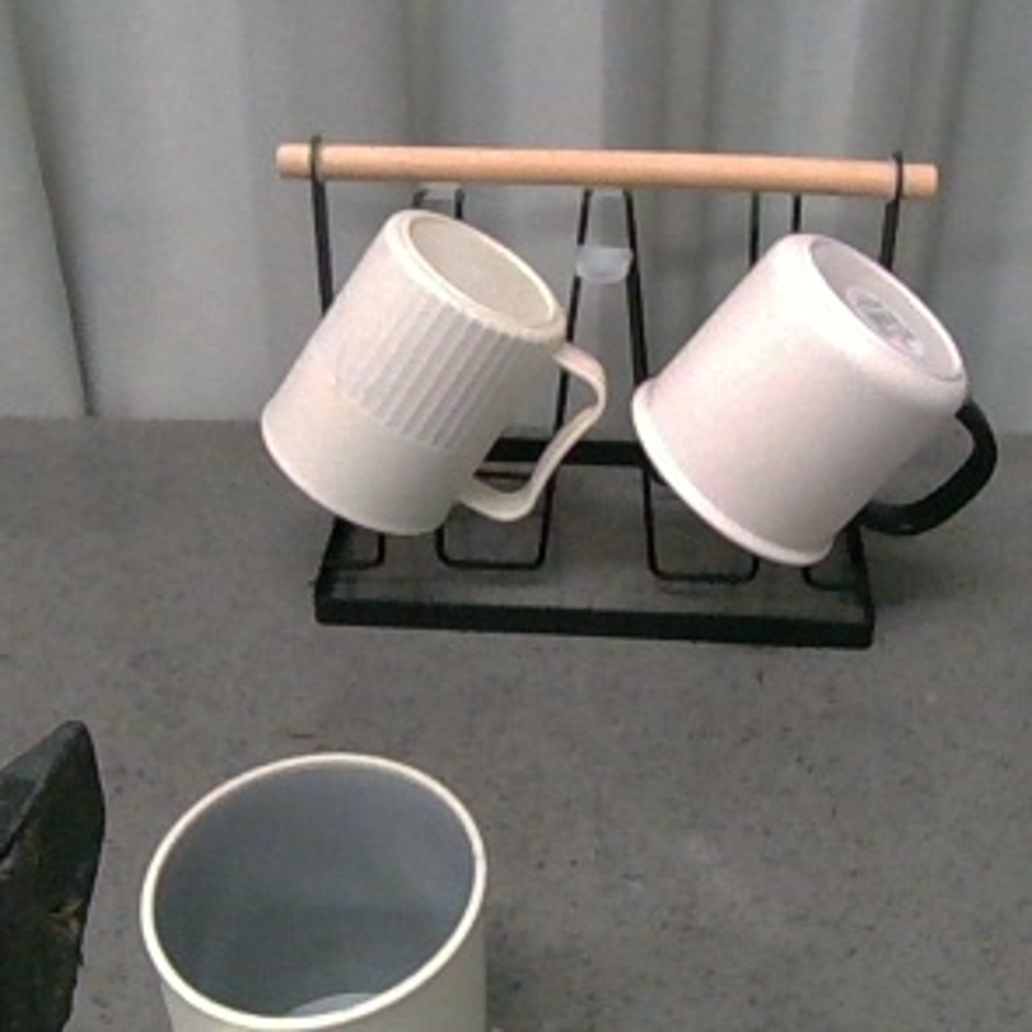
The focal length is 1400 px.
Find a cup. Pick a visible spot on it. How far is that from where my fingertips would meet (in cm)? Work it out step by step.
Where the fingertips would meet: pixel (643, 760), depth ≈ 10.0 cm
Cup: pixel (316, 886), depth ≈ 39.0 cm
Forward = object depth - fingertip depth = 39.0 - 10.0 = 29.0 cm
Right of the fingertips ≈ -6.9 cm
Down from the fingertips ≈ 10.1 cm
Distance = √(forward² + right² + down²) = √(29.0² + (-6.9)² + 10.1²) = 31.5 cm
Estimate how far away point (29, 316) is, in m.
0.688
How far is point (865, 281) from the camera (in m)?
0.507
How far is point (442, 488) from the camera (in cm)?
52.2
